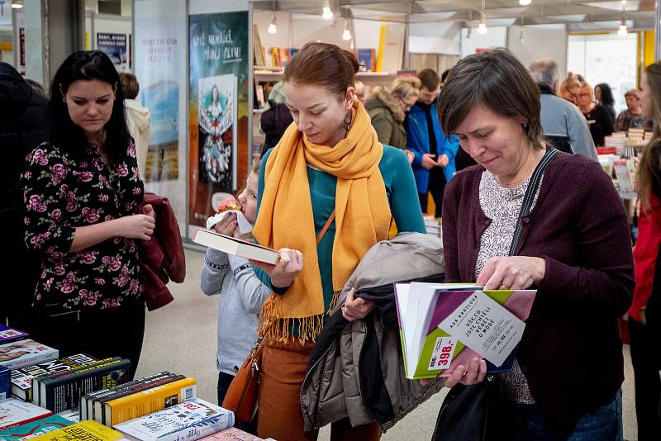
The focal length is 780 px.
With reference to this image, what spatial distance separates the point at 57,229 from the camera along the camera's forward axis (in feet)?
8.21

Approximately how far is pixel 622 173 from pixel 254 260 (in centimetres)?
415

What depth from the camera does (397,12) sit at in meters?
9.67

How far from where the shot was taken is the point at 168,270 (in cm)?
300

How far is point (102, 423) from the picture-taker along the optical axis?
186 centimetres

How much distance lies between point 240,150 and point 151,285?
476 cm

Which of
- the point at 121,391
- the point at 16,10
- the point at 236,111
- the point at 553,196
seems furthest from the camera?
the point at 16,10

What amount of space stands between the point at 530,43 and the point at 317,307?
11.9m

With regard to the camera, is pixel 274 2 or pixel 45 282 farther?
pixel 274 2

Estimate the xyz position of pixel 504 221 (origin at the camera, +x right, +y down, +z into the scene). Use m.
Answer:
(0.38, 0.00, 1.70)

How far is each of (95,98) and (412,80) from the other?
17.7 feet

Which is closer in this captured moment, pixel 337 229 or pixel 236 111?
pixel 337 229

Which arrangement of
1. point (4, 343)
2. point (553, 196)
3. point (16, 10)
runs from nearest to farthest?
point (553, 196), point (4, 343), point (16, 10)

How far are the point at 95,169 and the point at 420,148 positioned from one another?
18.1 ft

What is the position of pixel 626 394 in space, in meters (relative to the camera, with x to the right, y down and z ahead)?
(1.61, 0.94, 4.23)

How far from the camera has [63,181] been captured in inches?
98.5

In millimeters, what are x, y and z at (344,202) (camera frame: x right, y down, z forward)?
(41, -50, 2188)

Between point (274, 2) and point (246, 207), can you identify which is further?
point (274, 2)

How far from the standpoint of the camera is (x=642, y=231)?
10.6 feet

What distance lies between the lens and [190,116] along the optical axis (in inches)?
314

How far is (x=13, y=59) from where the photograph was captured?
9.08 m

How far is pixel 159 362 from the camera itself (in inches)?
187

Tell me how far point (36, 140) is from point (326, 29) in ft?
22.0
